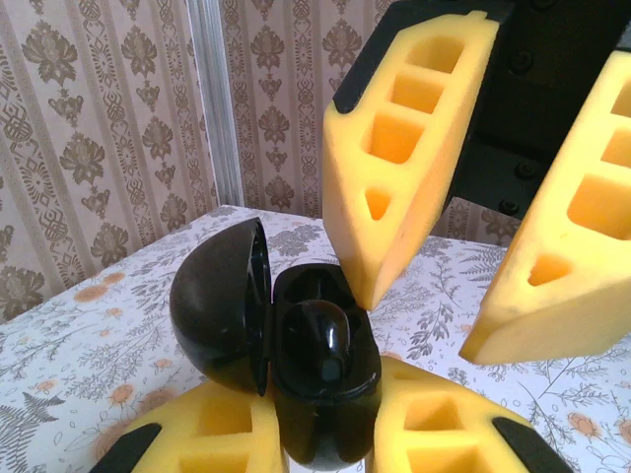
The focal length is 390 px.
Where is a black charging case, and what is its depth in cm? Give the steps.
Pixel: (303, 332)
Edges: (196, 249), (375, 418)
Apparent span = sqrt((375 - 196)^2 + (418 - 249)^2) = 246 px
True span: about 4.7 cm
Depth = focal length * true span / apparent span = 390 * 4.7 / 246 = 7.5 cm
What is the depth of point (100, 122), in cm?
55.4
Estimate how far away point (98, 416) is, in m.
0.335
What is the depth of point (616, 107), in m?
0.069
